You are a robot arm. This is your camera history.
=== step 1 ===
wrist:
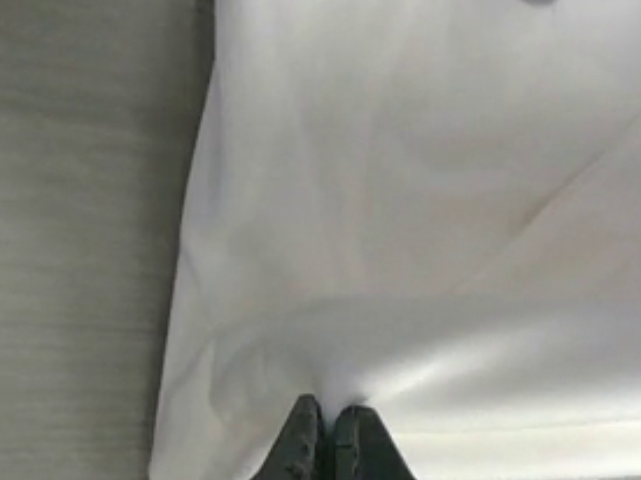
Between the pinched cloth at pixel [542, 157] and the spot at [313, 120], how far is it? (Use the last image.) ~8.9 centimetres
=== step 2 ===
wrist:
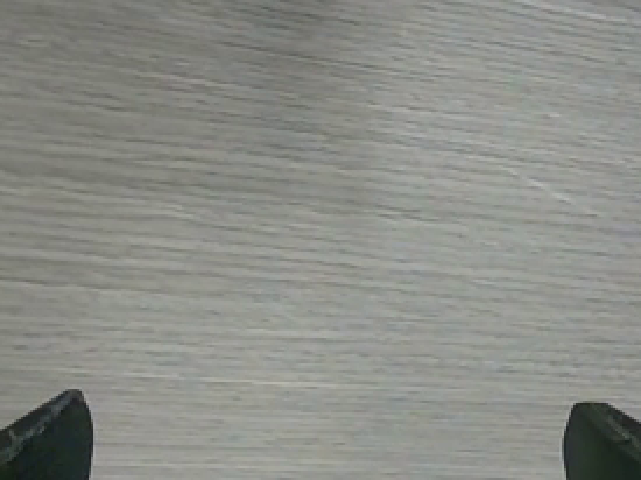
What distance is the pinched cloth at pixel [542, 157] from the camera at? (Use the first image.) ~32.2 centimetres
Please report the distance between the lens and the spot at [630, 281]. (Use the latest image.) ~28.1 centimetres
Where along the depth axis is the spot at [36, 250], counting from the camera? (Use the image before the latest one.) ~26.7 centimetres
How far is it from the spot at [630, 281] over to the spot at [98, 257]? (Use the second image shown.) ~15.9 centimetres
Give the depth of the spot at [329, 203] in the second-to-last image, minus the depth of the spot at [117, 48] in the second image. 5.8 centimetres
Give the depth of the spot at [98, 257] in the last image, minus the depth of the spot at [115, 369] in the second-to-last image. -4.0 centimetres
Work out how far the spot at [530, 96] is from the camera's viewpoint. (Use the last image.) ~25.7 centimetres
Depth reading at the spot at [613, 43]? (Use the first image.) ~31.6 centimetres
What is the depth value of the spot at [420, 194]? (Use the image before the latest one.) ~30.7 centimetres
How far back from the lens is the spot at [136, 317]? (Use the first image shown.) ~28.7 centimetres
